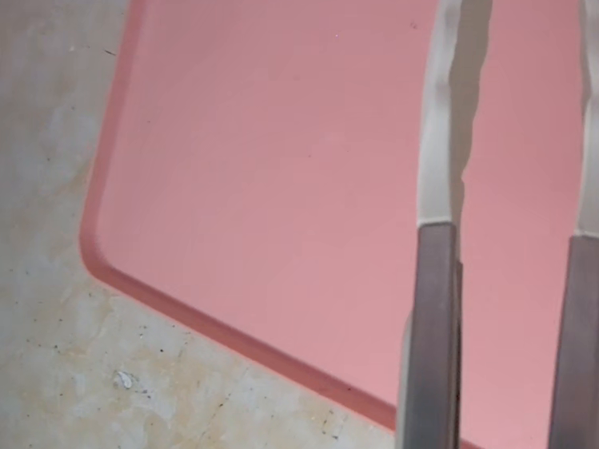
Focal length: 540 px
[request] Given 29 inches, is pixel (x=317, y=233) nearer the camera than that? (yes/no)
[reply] Yes.
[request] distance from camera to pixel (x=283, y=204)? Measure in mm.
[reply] 359 millimeters, roughly.
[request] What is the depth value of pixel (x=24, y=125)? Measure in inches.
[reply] Roughly 21.5 inches from the viewpoint.
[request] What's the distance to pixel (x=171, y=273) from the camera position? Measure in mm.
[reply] It's roughly 417 millimeters from the lens.
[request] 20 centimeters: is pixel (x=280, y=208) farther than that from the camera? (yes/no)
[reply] Yes.
